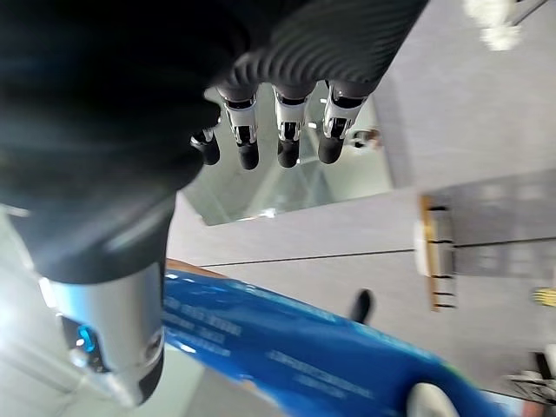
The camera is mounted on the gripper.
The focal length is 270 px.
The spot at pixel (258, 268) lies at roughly 41.3 in from the camera.
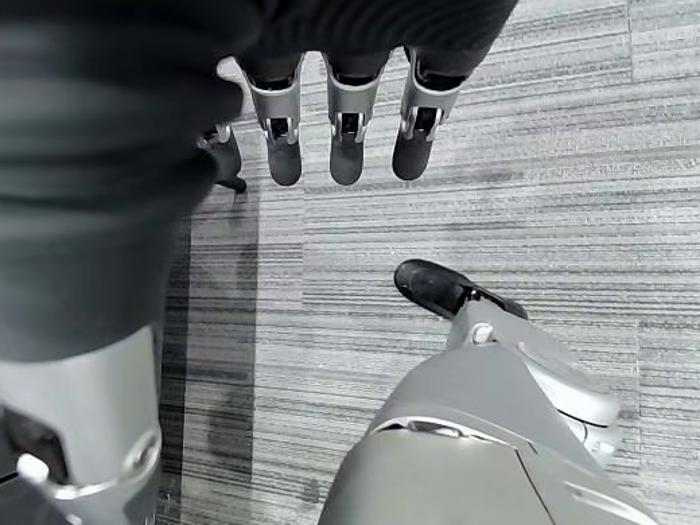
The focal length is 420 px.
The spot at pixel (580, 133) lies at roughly 23.2 in from the camera.
